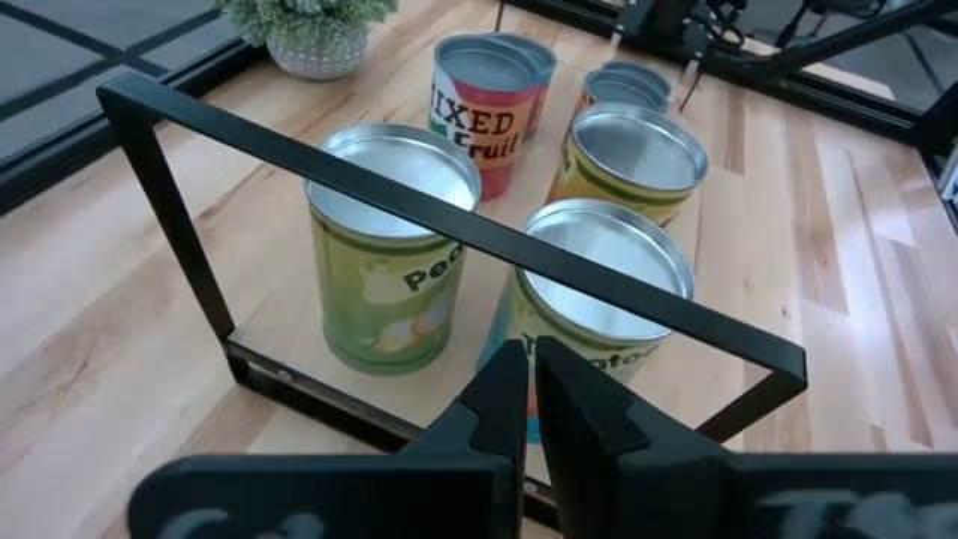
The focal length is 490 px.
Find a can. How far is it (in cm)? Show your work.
Position in the image: (484, 74)
Endpoints: (430, 113), (526, 122)
Size in the image = √((526 - 430)² + (122 - 113)²) = 96 px
Actual size ≈ 5.9 cm
Depth = focal length · actual size / size in the image = 490 · 5.9 / 96 = 30.1 cm
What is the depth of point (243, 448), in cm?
25.0
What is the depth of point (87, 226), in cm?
31.9
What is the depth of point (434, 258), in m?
0.186
